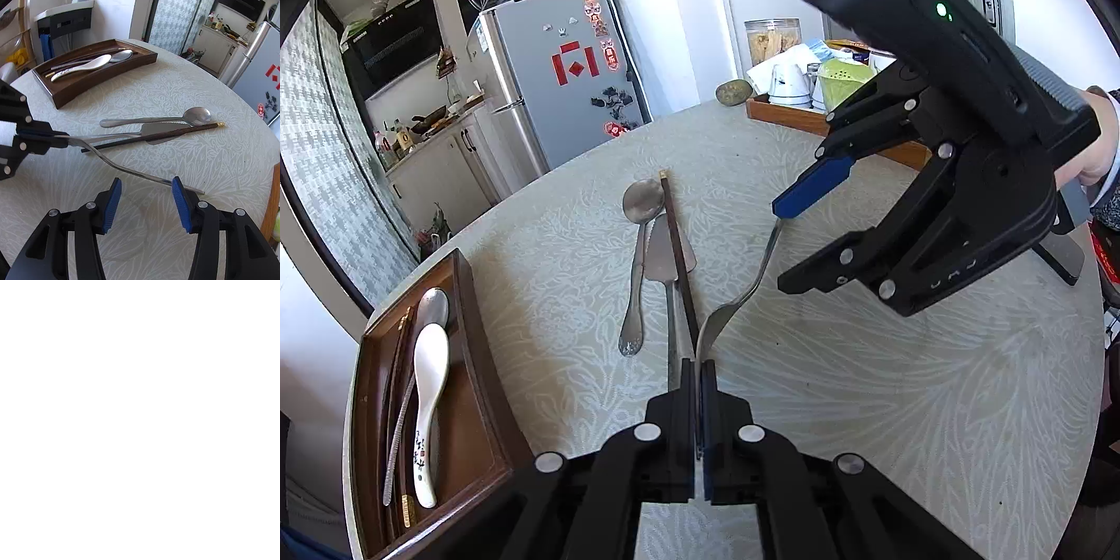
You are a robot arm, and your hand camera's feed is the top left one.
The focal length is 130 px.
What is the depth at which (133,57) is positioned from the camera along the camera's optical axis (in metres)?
0.30

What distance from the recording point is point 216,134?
204 mm

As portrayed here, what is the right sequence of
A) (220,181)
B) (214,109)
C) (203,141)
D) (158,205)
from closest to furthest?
(158,205) → (220,181) → (203,141) → (214,109)

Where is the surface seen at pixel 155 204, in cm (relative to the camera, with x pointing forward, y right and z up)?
(13.3, 1.7, -7.1)

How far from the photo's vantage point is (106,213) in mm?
72

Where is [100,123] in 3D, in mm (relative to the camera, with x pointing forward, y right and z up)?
(179, -56, 23)

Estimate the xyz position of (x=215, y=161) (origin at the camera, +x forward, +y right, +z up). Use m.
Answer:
(0.174, 0.114, -0.031)

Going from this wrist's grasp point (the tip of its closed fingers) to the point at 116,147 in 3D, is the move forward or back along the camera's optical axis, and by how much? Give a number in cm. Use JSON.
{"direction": "forward", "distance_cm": 3.7}

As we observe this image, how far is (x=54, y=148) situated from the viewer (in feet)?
0.49

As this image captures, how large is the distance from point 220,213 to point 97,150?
139 millimetres

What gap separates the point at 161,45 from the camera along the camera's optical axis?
40.04 inches

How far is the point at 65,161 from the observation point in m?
0.14

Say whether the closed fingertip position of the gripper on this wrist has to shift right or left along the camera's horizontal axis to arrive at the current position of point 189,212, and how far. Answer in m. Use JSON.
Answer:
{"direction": "right", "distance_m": 0.023}

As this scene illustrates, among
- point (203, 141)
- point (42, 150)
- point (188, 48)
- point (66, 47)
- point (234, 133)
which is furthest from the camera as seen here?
point (188, 48)

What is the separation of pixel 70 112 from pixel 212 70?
7.249 feet

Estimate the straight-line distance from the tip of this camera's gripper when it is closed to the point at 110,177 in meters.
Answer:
0.04

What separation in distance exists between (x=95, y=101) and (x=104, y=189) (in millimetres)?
139

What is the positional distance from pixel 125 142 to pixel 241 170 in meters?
0.20

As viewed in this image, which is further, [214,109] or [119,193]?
[214,109]

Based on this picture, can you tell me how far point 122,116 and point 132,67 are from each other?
0.15 meters

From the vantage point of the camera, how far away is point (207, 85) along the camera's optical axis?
0.30m

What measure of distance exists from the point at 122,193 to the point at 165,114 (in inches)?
5.41

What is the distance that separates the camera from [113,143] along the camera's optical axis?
16.6 cm

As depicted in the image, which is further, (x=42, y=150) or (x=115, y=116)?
(x=115, y=116)

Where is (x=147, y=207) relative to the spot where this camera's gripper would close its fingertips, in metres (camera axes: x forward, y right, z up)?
(0.003, 0.001, -0.031)

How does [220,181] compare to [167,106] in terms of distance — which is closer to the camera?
[220,181]

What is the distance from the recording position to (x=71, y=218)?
65 millimetres
